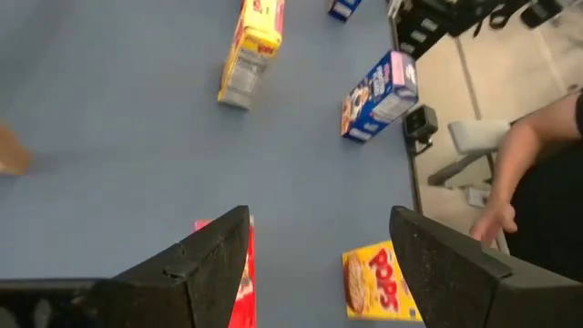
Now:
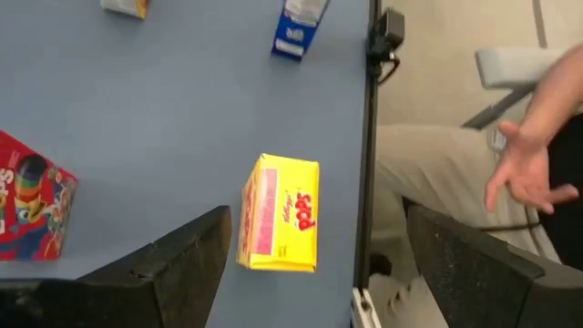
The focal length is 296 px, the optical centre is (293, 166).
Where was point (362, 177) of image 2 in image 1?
hidden
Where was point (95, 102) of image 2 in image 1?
[225, 182]
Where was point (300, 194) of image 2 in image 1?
hidden
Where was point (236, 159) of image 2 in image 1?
[332, 227]
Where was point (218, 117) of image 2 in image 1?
[314, 191]
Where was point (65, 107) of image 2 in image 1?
[204, 187]
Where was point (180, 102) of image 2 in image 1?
[286, 180]
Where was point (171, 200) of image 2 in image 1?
[293, 265]
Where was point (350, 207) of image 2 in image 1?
hidden
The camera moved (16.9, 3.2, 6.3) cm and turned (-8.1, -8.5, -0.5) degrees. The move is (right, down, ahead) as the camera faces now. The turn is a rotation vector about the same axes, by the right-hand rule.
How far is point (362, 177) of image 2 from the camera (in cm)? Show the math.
Match in image 1: hidden, so can't triangulate
Depth by eye ≈ 35.7 cm
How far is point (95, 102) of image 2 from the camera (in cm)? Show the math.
Match in image 1: (225, 182)
Lens distortion: small
Corrected for the turn = (225, 182) rotated by (8.1, 8.5, 0.5) degrees = (270, 140)
Parallax in x = 270 − 95 = 175 px
Pixels from centre = 270 − 293 = -23 px
Depth = (focal length × move right − pixels from centre × move ahead) ÷ parallax = (296 × 16.9 − (-23) × 6.3) ÷ 175 = (5002.4 − (-144.9)) ÷ 175 = 5147.3 ÷ 175 = 29.4 cm
